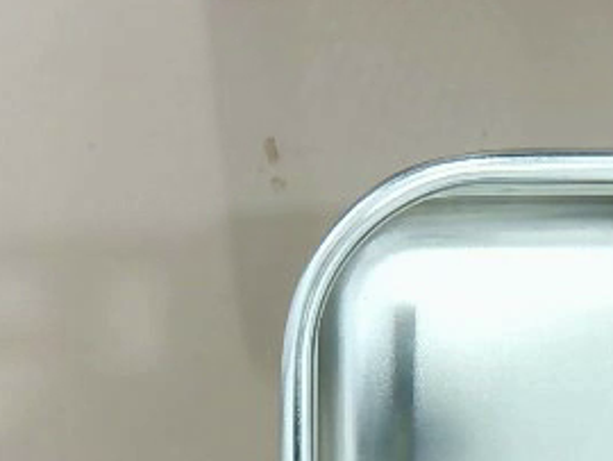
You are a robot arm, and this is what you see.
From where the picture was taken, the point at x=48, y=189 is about 32.3 cm away.
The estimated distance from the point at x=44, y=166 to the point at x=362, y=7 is 14.5 cm.
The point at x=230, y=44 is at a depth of 33.1 cm.
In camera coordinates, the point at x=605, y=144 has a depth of 33.0 cm.
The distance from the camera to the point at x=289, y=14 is 33.2 cm.
